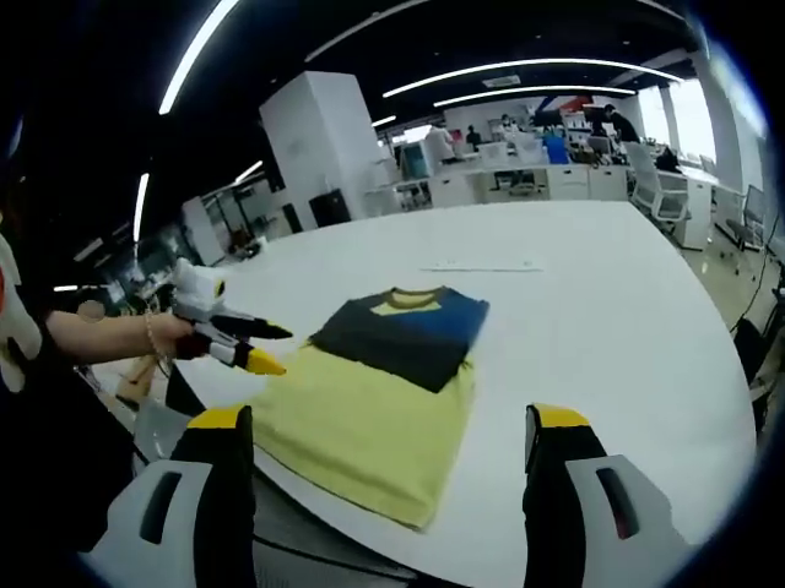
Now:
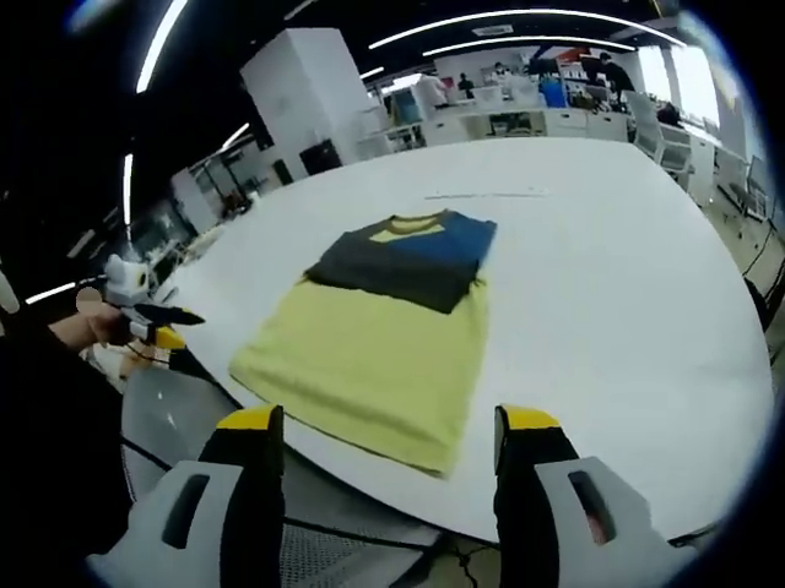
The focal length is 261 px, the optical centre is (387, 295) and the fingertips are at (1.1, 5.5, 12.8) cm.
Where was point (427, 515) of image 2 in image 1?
[405, 560]
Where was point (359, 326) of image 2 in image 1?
[357, 397]
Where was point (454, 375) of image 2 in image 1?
[437, 448]
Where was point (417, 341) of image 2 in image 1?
[407, 416]
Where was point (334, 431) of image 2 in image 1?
[326, 485]
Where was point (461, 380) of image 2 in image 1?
[443, 452]
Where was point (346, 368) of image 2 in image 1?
[343, 434]
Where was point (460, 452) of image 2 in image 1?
[438, 512]
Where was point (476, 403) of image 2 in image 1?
[453, 472]
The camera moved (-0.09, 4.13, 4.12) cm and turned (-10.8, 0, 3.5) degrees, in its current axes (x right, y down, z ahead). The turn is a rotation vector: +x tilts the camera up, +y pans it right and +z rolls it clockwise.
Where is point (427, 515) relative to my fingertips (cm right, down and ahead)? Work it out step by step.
Match in image 1: (405, 560)
Lens distortion: too large to triangulate
Depth by eye ≈ 15.5 cm
Right of the camera ≈ 3.3 cm
Down from the camera ≈ 18.1 cm
From the fingertips = (right, down, depth) − fingertips = (3.3, 18.1, 15.5) − (1.1, 5.5, 12.8) = (2.2, 12.6, 2.7) cm
Between the fingers? no
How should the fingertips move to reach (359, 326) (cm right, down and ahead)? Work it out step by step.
Match in image 1: (357, 397)
Lens distortion: too large to triangulate
Depth by eye ≈ 34.4 cm
Right of the camera = (x − centre x) × depth / focal length = (359 − 387) × 34.4 / 261 = -3.7 cm
Down from the camera = (y − centre y) × depth / focal length = (326 − 295) × 34.4 / 261 = 4.1 cm
From the fingertips = (right, down, depth) − fingertips = (-3.7, 4.1, 34.4) − (1.1, 5.5, 12.8) = (-4.8, -1.4, 21.6) cm
Between the fingers? no
